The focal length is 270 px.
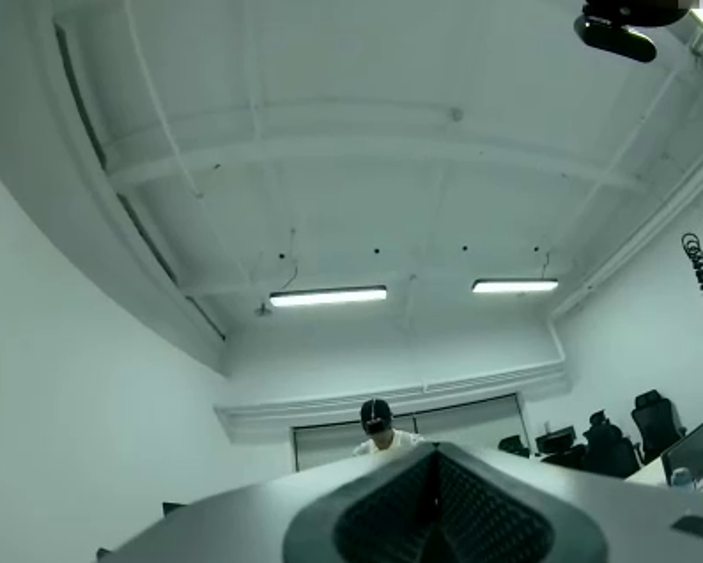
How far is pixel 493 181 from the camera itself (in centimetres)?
231.3

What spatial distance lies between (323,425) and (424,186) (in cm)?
343.5

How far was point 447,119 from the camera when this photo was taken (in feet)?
6.237

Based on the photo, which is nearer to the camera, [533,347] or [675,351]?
[675,351]

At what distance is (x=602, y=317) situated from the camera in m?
2.652

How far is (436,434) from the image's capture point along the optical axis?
11.264ft

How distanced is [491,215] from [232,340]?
13.322 ft

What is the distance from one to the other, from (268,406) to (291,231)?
2.207 metres

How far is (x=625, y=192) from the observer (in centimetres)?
206.5

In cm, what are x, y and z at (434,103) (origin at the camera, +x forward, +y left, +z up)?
(181.5, -55.5, 138.7)

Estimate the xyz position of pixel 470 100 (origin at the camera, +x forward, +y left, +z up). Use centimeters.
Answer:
(174.6, -82.0, 144.2)

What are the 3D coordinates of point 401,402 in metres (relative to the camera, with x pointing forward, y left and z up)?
(3.386, -0.620, -1.660)

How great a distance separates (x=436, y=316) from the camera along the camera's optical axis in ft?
13.156

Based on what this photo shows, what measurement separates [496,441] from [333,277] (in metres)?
3.438

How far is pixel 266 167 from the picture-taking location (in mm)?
2304

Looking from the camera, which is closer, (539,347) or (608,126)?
(608,126)

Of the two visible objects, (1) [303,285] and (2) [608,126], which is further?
(1) [303,285]

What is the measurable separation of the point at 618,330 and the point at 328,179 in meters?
4.011

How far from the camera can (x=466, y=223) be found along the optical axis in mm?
2791

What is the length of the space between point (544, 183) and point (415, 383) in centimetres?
289.3

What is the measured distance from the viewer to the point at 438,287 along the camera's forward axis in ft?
11.606
